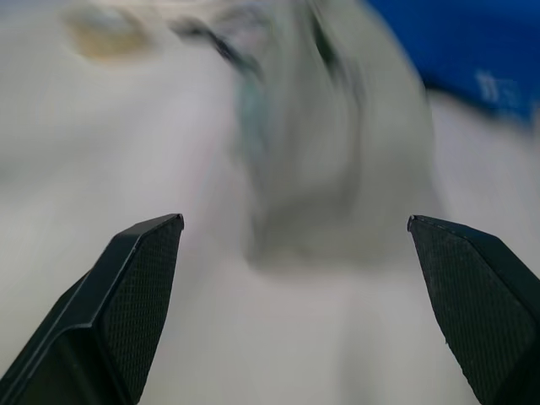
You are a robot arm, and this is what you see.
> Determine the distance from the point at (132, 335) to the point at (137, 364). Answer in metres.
0.007 m
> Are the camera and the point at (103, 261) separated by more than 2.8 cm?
yes
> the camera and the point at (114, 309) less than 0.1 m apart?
yes
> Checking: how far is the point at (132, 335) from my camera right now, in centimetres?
6.6 cm
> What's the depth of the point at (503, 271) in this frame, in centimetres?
6.5 cm
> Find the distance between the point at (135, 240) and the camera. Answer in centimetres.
7.4 cm
